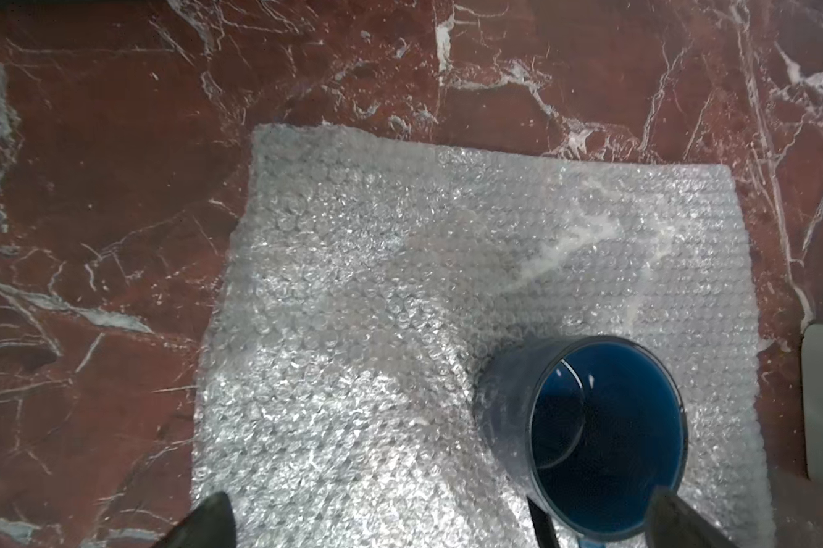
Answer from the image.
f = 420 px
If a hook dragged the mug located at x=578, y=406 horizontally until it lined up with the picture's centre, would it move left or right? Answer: left
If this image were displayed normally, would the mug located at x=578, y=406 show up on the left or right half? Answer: right
